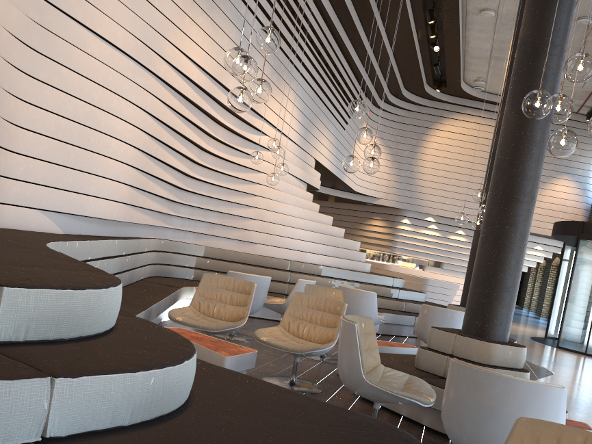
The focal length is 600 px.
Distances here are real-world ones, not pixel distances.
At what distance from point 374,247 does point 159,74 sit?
42.0 feet

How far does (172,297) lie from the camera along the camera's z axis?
6.91 metres

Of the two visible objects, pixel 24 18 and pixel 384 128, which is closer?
pixel 24 18

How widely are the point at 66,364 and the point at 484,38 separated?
12.9 meters

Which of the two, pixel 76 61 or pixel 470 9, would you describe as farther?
pixel 470 9

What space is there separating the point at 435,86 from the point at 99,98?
12.6 meters

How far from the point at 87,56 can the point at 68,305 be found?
3497 mm

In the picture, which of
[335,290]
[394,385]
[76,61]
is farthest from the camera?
[335,290]

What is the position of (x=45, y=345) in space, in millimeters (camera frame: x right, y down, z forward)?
(-754, 371, 1808)

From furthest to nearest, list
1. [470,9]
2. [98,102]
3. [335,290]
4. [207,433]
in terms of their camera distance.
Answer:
[470,9]
[335,290]
[98,102]
[207,433]

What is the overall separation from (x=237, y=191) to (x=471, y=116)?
988cm

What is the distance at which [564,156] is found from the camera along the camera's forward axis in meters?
3.49

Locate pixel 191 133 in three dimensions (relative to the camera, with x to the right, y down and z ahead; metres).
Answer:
(-1.22, -1.04, 7.25)

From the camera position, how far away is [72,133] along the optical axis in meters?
4.82

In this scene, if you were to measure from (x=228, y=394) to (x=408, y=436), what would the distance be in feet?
2.29

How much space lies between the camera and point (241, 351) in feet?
13.6

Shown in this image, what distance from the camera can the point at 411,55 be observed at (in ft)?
44.9

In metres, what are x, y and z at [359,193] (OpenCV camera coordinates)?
(1.76, -0.78, 16.75)

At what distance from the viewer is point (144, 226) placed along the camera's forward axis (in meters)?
7.48

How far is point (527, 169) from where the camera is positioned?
470 centimetres

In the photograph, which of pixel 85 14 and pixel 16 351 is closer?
pixel 16 351

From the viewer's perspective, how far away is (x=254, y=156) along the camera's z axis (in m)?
7.63

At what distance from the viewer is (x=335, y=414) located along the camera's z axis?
7.46 feet
